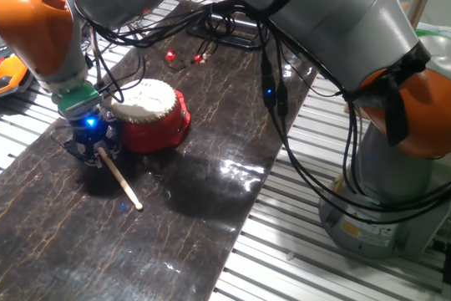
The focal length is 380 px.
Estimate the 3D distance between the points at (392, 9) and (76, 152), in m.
0.692
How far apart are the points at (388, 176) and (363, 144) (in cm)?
7.1
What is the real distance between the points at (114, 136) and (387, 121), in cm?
62.2
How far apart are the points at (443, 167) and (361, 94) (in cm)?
14.6
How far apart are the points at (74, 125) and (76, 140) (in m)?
0.049
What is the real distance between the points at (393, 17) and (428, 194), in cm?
33.3
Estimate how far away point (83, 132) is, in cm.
84.6
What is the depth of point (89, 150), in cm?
90.0
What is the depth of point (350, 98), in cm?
53.4
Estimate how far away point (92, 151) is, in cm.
91.2
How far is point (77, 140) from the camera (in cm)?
87.2
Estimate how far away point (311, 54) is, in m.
0.540
